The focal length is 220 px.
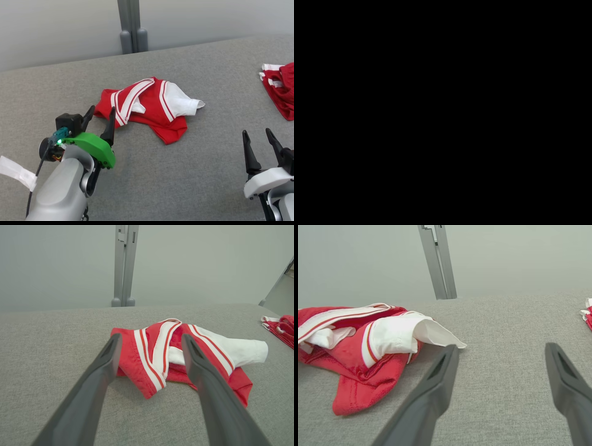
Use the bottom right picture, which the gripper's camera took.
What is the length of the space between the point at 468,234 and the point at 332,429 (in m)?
0.599

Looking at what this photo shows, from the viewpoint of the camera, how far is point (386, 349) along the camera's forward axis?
0.244m

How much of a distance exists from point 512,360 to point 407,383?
0.403 feet

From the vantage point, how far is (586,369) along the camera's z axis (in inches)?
8.56

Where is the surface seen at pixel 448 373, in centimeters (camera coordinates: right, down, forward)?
(0.2, 1.6, 9.4)

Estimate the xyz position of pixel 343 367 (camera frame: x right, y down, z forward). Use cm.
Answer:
(-11.7, 3.7, 28.5)

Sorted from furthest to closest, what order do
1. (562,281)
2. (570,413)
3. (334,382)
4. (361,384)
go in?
(562,281), (334,382), (361,384), (570,413)

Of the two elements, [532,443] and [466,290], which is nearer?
[532,443]

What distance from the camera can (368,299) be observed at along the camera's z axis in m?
0.831

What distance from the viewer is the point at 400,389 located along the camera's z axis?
0.255 meters

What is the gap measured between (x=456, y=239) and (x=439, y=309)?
0.349 m

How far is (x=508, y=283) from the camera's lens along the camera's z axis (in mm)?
704

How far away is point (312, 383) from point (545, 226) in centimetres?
65.5

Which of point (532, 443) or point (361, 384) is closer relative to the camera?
point (532, 443)

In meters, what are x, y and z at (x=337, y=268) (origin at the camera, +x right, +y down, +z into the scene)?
(-0.343, -0.219, 0.787)

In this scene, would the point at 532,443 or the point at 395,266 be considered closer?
the point at 532,443

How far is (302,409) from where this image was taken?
0.864 feet

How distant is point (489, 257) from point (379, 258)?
34.9 centimetres

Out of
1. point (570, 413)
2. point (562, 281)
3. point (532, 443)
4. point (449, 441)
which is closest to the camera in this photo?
point (570, 413)

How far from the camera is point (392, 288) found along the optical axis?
792 mm

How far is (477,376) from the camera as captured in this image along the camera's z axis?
245mm

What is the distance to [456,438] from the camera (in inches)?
7.60

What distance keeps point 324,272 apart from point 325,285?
0.141 feet
